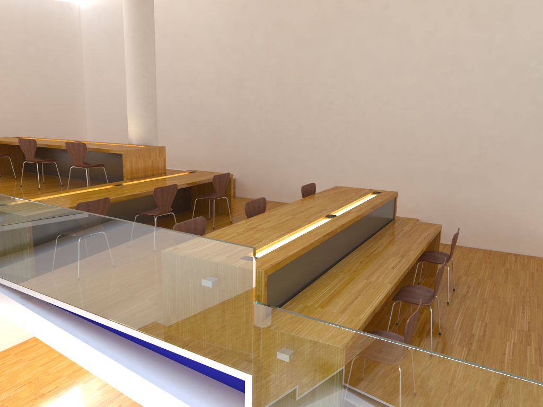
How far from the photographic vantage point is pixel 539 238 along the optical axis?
6113 millimetres

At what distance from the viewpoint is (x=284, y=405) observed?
265 cm

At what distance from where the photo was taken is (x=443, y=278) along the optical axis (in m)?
5.29

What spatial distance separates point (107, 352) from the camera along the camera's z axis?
3.46 metres

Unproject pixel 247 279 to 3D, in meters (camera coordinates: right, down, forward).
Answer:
(-0.14, 0.43, 2.65)

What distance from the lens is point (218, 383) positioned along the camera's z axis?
3.25m

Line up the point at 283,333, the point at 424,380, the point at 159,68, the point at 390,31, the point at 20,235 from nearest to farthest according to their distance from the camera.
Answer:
the point at 424,380 < the point at 283,333 < the point at 20,235 < the point at 390,31 < the point at 159,68

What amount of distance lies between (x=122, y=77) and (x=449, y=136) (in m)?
6.13

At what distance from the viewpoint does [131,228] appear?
10.2 ft

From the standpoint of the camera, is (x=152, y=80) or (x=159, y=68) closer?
(x=152, y=80)

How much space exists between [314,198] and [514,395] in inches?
124

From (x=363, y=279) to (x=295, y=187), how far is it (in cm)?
426

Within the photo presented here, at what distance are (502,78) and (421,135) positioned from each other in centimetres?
122

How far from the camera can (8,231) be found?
13.1 feet

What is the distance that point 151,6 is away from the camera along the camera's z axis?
21.7 feet

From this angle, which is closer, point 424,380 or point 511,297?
point 424,380

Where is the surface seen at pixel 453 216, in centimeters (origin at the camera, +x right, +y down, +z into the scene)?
(254, 18, 658)

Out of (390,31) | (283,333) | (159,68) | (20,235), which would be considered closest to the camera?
(283,333)

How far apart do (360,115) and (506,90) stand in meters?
1.95

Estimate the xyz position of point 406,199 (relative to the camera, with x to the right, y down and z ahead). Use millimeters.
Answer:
(1972, -58, 6846)

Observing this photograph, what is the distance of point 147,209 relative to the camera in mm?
6291

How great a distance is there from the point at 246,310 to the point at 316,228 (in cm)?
123
